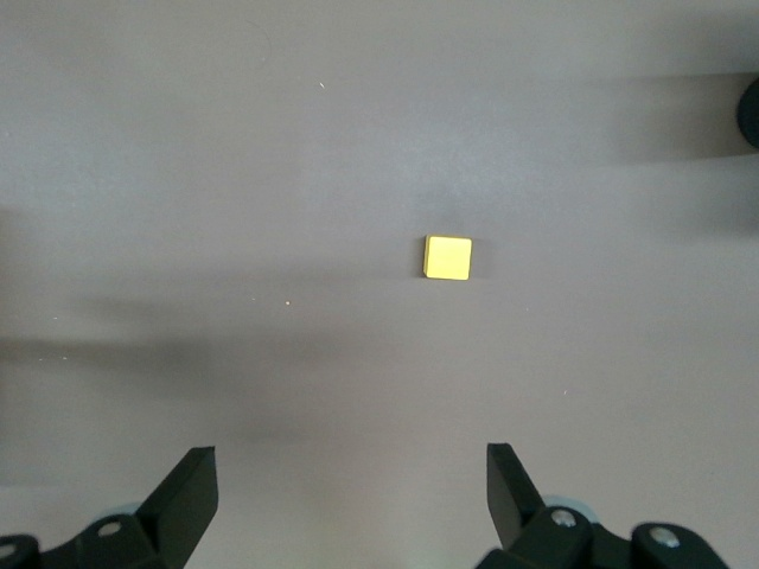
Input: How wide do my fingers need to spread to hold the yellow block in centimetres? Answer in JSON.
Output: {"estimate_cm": 5}
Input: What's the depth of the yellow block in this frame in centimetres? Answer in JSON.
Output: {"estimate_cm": 54}
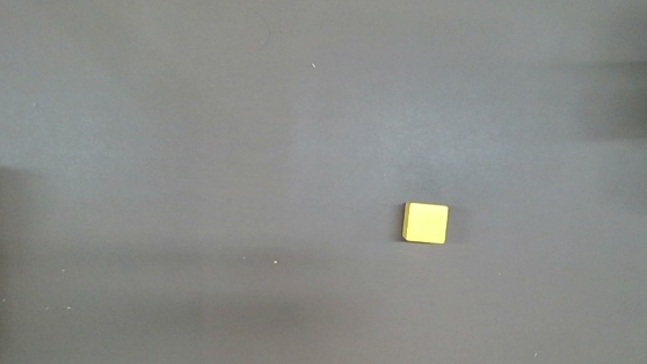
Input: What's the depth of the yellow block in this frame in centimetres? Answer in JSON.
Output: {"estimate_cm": 58}
